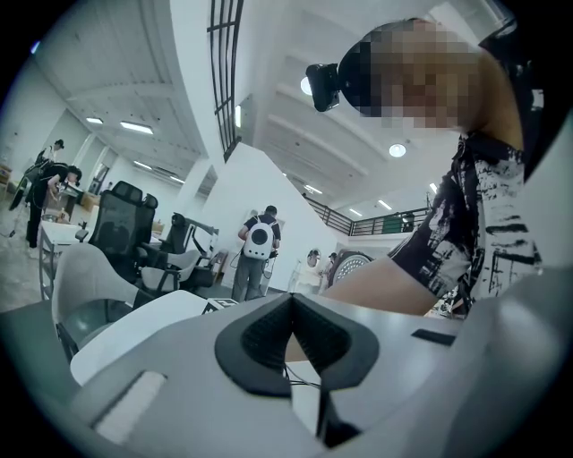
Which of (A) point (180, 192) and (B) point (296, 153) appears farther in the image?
(B) point (296, 153)

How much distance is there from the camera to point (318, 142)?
5.601 metres

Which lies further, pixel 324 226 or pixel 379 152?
pixel 379 152

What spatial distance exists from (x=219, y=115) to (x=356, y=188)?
7.302 metres

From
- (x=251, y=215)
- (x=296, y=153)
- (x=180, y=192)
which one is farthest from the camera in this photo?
(x=296, y=153)

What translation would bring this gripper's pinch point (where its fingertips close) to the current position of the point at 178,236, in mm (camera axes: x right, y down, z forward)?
(-1464, 71, 1392)

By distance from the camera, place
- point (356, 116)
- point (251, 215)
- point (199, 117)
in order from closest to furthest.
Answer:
point (199, 117)
point (251, 215)
point (356, 116)

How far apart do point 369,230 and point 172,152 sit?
8.072 meters

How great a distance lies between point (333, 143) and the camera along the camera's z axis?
556.5 centimetres

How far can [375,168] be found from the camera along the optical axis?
591.5cm

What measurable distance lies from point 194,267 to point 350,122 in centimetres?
649.2

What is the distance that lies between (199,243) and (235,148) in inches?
123.15

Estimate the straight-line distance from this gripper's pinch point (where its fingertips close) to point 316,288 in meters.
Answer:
4.050

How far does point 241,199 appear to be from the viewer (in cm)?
341.6

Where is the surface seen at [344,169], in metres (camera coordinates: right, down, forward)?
(3.021, -3.151, 6.740)

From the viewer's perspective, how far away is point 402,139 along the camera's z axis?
150.02 inches

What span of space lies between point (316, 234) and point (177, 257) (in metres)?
3.527

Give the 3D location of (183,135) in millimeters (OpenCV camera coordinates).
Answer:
(-2327, -2029, 2186)

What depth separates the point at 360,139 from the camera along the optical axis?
15.738 ft

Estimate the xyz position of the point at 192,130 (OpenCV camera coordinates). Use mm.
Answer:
(-1573, -1602, 1662)

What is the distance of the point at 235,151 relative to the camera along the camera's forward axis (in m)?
3.597

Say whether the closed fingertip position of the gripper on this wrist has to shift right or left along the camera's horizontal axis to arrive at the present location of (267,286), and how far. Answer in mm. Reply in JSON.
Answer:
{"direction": "left", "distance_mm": 504}

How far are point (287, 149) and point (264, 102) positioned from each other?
3099 millimetres

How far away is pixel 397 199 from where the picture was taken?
229.26 inches

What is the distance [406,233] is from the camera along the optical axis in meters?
3.696

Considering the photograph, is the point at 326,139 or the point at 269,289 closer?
the point at 269,289

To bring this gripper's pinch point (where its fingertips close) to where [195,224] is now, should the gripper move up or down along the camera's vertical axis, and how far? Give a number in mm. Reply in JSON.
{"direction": "up", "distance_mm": 105}
